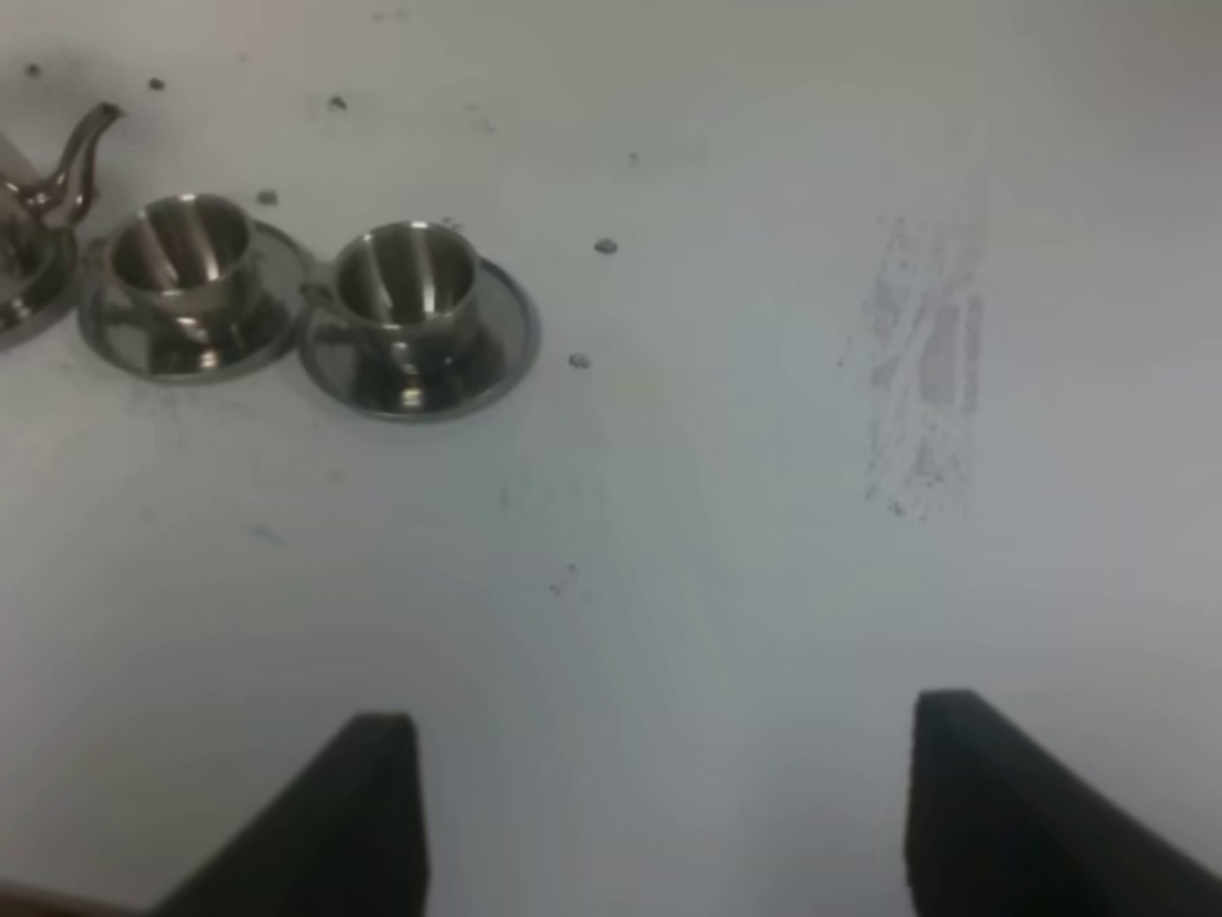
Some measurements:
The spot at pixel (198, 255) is 26 mm above the work surface.
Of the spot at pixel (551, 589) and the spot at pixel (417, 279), the spot at pixel (417, 279) is higher.
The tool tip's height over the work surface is 240 mm.
